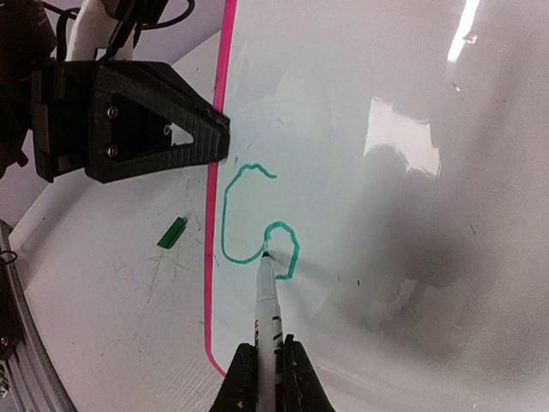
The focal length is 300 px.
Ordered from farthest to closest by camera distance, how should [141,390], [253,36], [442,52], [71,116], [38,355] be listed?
1. [38,355]
2. [141,390]
3. [71,116]
4. [253,36]
5. [442,52]

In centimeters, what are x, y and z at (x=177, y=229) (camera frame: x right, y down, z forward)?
(-10.8, 2.7, 33.9)

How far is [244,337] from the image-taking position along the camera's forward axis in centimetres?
17.5

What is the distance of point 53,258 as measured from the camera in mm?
375

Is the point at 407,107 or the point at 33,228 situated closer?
the point at 407,107

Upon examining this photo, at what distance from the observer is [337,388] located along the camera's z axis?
0.15 metres

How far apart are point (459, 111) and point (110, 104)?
0.15m

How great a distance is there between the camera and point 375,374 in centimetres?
12.8

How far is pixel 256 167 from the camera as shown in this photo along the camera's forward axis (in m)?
0.13

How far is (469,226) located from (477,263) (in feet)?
0.05

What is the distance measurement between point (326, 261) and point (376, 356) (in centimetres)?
5.6

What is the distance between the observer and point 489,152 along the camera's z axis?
0.08m

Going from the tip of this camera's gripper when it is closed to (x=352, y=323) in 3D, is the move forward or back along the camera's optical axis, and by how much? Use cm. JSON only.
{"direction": "forward", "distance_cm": 3.3}

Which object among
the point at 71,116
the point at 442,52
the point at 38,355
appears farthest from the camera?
the point at 38,355

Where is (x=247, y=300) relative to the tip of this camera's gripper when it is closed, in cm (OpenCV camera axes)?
(-1.4, 0.2, 6.8)

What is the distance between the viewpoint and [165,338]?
0.28 m

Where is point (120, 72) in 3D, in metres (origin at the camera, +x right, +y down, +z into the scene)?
(-0.074, -0.067, 0.125)

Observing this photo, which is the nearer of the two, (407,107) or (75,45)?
(407,107)

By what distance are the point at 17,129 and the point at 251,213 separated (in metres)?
0.21

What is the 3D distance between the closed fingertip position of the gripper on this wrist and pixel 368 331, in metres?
0.05

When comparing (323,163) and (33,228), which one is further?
(33,228)

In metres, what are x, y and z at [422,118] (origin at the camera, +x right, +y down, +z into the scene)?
(0.051, -0.029, 0.086)

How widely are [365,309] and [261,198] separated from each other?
0.07m

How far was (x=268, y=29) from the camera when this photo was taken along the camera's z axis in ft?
0.34

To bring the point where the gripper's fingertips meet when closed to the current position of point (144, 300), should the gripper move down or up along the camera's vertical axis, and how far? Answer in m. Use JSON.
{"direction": "down", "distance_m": 0.054}

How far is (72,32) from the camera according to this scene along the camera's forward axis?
126mm

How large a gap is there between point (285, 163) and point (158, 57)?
63.7 cm
